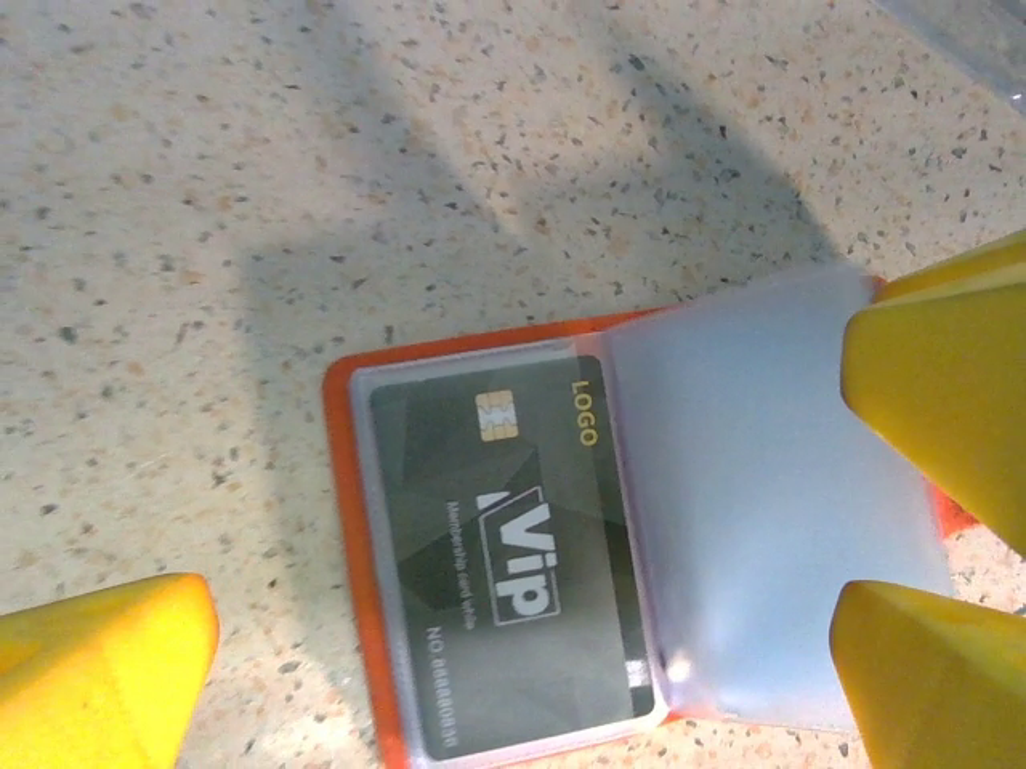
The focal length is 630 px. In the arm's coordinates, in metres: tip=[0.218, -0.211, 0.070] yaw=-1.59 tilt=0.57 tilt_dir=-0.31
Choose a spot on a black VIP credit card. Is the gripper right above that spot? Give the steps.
Black VIP credit card: pixel (499, 561)
Spot straight below the gripper: (483, 548)
Error right in the picture ≈ 0.004 m
Error up in the picture ≈ -0.003 m
Picture right, in the arm's axes = (cos(yaw), sin(yaw)) = (cos(-1.59), sin(-1.59)) = (-0.019, -1.000)
Picture up, in the arm's axes = (-sin(yaw), cos(yaw)) = (1.000, -0.019)
Move = error right × picture right + error up × picture up = 0.004 × (-0.019, -1.000) + (-0.003) × (1.000, -0.019) = (-0.003, -0.004) m
New position = tip + move = (0.218, -0.211) + (-0.003, -0.004) = (0.215, -0.215) m
Distance to move = √((-0.003)² + (-0.004)²) = 0.005 m
Lined up (within 0.02 m)? 0.005 < 0.02, so yes
